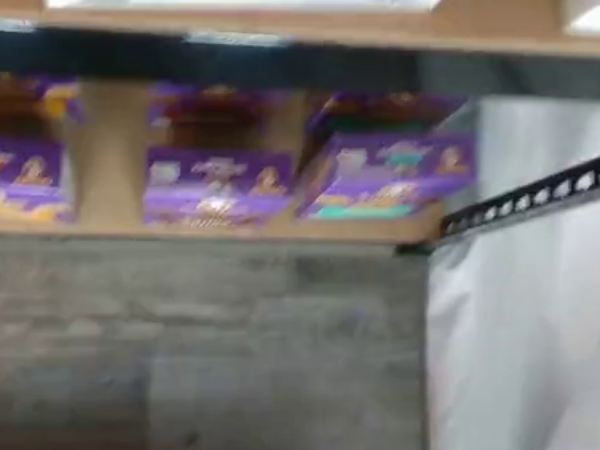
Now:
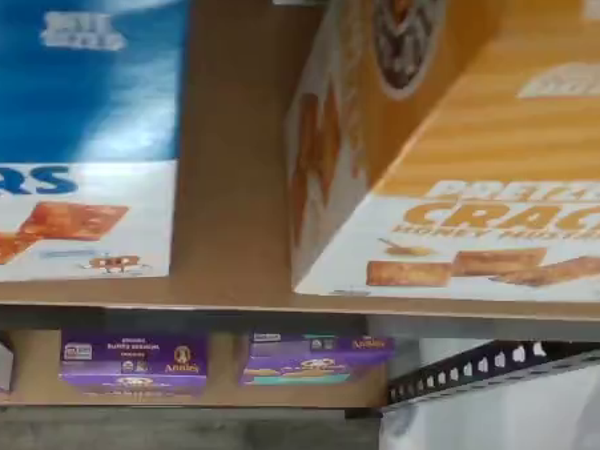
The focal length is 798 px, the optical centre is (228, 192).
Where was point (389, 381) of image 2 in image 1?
[445, 216]
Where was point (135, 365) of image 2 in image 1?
[220, 187]
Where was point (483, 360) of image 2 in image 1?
[586, 176]
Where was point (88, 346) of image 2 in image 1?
[175, 165]
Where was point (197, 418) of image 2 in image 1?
[251, 253]
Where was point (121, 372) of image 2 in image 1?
[206, 194]
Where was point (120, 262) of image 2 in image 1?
out of view
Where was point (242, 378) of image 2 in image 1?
[309, 209]
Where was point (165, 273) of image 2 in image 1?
[434, 6]
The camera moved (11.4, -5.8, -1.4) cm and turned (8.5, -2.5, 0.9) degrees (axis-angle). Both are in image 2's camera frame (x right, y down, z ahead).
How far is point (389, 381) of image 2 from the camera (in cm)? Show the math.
Match in image 1: (445, 216)
Lens distortion: small
With the camera's turn undone = (445, 216) rotated by (-8.5, 2.5, -0.9) degrees = (488, 333)
Shift in x = 488 − 389 = 99 px
Pixels from centre = 488 − 228 = 260 px
Depth = (focal length × move right − pixels from centre × move ahead) / shift = (798 × 11.4 − 260 × (-1.4)) / 99 = (9097.2 − (-364)) / 99 = 9461.2 / 99 = 95.6 cm
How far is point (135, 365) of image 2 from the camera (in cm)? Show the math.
Match in image 1: (220, 187)
Lens distortion: small
With the camera's turn undone = (220, 187) rotated by (-8.5, 2.5, -0.9) degrees = (256, 306)
Shift in x = 256 − 135 = 121 px
Pixels from centre = 256 − 228 = 28 px
Depth = (focal length × move right − pixels from centre × move ahead) / shift = (798 × 11.4 − 28 × (-1.4)) / 121 = (9097.2 − (-39.2)) / 121 = 9136.4 / 121 = 75.5 cm
